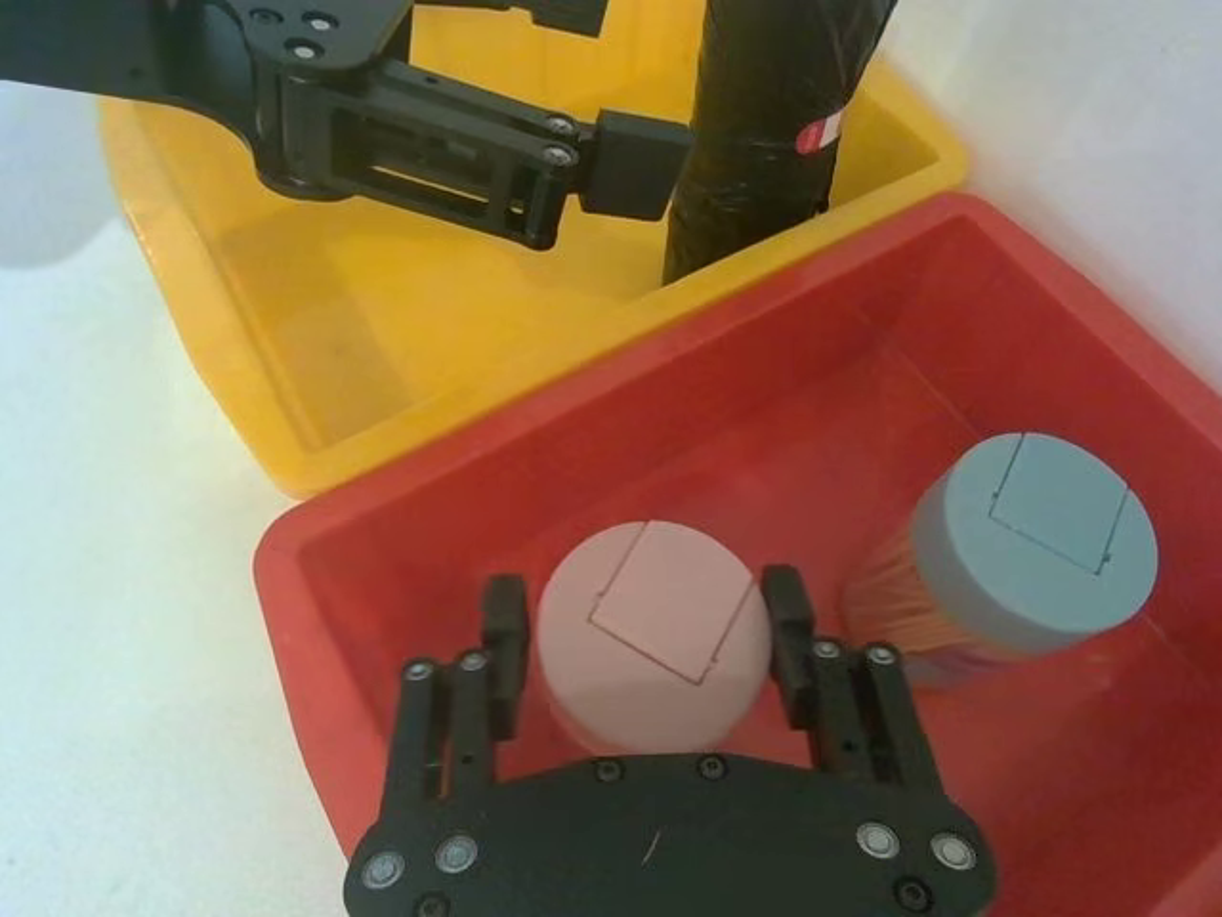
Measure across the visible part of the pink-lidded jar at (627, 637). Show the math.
Actual size ≈ 5.0 cm
Endpoints: (535, 637), (768, 637)
Apparent size = 768 − 535 = 233 px
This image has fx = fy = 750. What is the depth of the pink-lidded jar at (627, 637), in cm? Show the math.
Depth = focal length × actual size ÷ apparent size = 750 × 5.0 ÷ 233 = 16.1 cm
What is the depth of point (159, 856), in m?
0.211
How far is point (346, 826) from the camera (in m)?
0.150
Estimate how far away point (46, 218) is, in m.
0.301
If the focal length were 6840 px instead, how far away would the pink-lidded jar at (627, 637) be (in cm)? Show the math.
Depth = focal length × actual size ÷ apparent size = 6840 × 5.0 ÷ 233 = 146.8 cm
